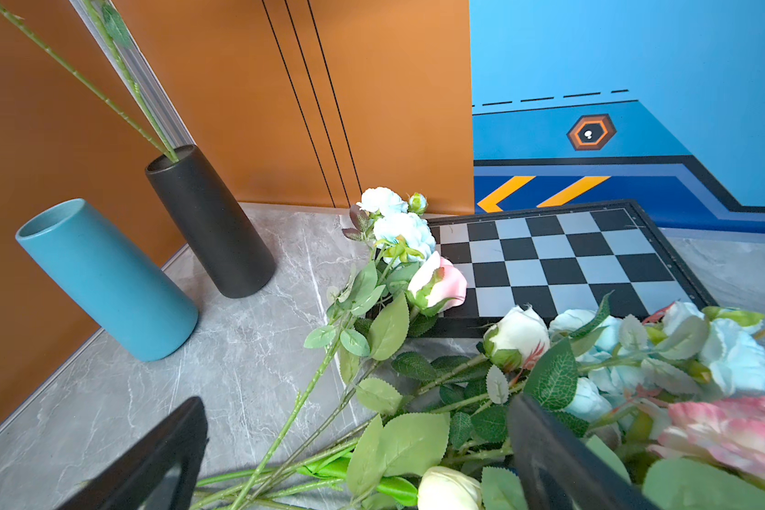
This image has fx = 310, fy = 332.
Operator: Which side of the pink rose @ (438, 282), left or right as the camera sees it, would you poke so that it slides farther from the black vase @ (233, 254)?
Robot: left
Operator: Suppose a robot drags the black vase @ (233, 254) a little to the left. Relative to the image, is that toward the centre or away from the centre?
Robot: away from the centre
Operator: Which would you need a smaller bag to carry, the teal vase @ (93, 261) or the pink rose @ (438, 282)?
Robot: the pink rose
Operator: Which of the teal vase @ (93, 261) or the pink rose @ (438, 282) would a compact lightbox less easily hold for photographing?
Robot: the teal vase
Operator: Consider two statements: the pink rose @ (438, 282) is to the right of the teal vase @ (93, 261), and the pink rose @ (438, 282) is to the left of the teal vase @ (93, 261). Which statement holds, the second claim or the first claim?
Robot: the first claim
